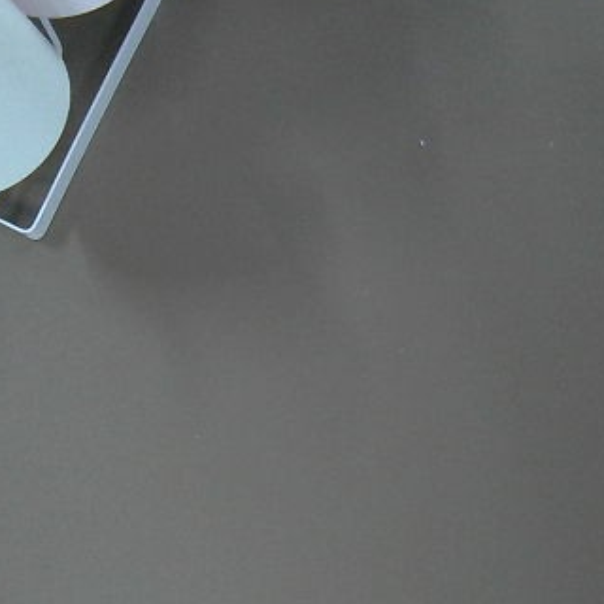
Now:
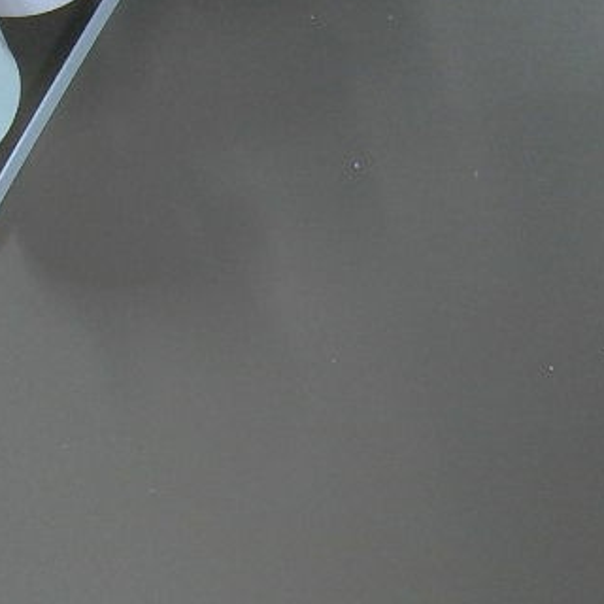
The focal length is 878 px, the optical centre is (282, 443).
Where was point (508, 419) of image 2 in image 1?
[588, 406]
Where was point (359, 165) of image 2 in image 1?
[425, 142]
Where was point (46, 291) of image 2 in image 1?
[108, 290]
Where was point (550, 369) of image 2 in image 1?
out of view
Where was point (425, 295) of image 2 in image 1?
[498, 277]
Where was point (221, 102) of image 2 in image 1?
[279, 84]
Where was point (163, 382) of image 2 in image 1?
[228, 378]
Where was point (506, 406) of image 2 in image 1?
[586, 392]
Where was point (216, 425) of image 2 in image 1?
[282, 420]
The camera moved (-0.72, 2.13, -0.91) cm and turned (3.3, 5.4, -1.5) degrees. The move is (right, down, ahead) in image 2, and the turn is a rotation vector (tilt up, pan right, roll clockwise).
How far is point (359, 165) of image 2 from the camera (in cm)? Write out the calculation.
Match in image 1: (425, 142)
Lens distortion: small
With the camera's turn undone = (425, 142) rotated by (-3.3, -5.4, 1.5) degrees = (346, 203)
Parallax in y = 203 - 165 = 38 px
Pixels from centre = 203 - 443 = -240 px
Depth = (focal length * move down - pixels from centre * move ahead) / parallax = (878 * 2.13 - (-240) * (-0.91)) / 38 = (1870.14 - 218.4) / 38 = 1651.74 / 38 = 43.5 cm
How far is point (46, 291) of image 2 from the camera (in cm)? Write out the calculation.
Match in image 1: (108, 290)
Lens distortion: small
With the camera's turn undone = (108, 290) rotated by (-3.3, -5.4, 1.5) degrees = (25, 333)
Parallax in y = 333 - 291 = 42 px
Pixels from centre = 333 - 443 = -110 px
Depth = (focal length * move down - pixels from centre * move ahead) / parallax = (878 * 2.13 - (-110) * (-0.91)) / 42 = (1870.14 - 100.1) / 42 = 1770.04 / 42 = 42.1 cm
